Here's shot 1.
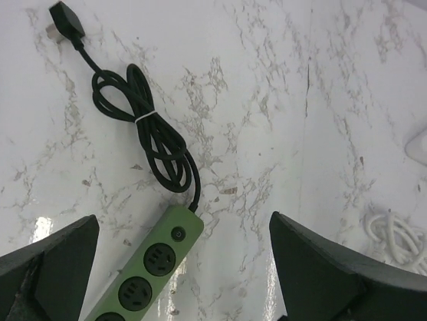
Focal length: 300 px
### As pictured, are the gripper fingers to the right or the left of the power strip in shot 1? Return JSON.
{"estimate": "right"}

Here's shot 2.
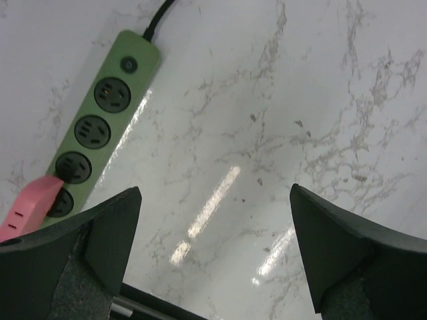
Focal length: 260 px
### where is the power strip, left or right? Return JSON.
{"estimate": "left"}

